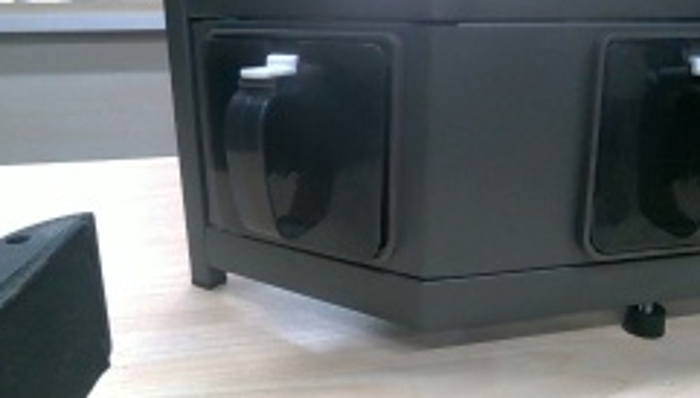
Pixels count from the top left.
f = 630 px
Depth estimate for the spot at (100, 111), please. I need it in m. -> 1.520 metres
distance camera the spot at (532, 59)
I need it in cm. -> 24.0 centimetres
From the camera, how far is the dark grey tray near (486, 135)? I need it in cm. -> 24.5 centimetres
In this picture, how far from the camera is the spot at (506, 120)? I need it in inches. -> 9.6 inches
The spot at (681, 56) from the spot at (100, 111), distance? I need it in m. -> 1.474 metres
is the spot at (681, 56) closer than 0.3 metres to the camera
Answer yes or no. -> yes
